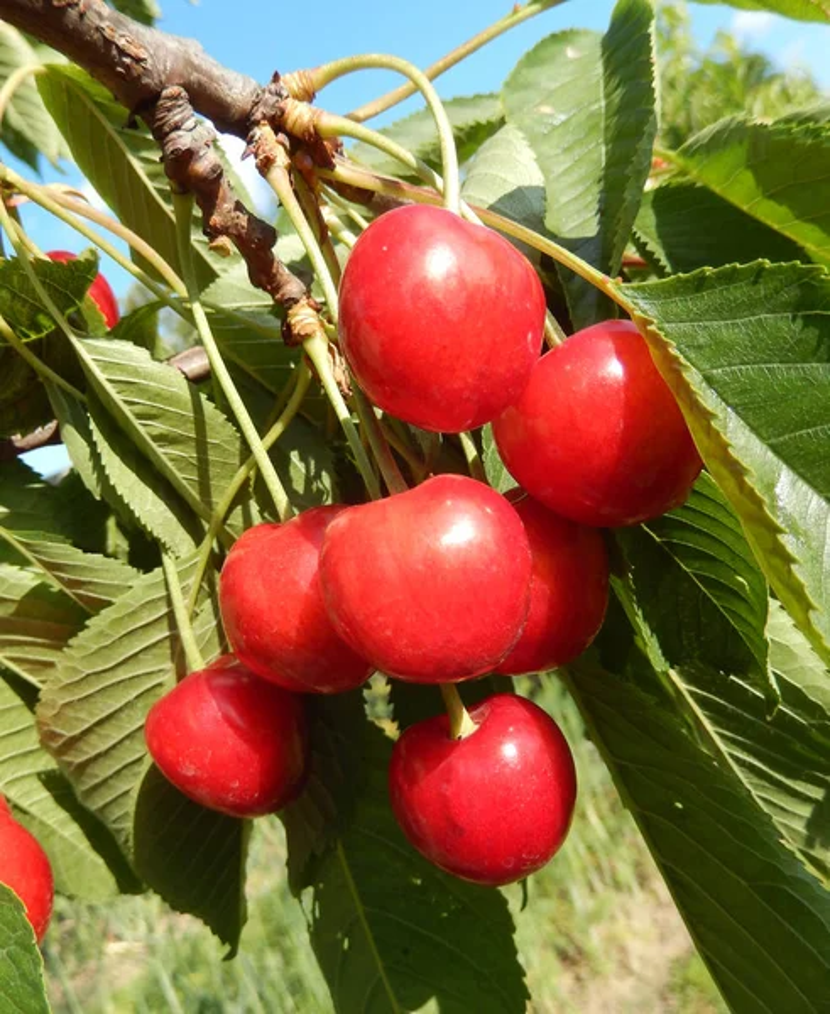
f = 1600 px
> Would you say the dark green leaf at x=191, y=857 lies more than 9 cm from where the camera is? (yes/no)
Yes.
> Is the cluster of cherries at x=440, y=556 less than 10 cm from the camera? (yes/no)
No.
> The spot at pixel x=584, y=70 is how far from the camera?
21.4 cm.
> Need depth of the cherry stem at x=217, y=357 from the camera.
19.2 cm.
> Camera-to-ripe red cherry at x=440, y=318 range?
15.6 cm.
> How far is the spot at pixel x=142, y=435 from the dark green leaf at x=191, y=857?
5.7 cm.
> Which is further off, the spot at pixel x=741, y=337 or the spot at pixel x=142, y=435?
The spot at pixel x=142, y=435.
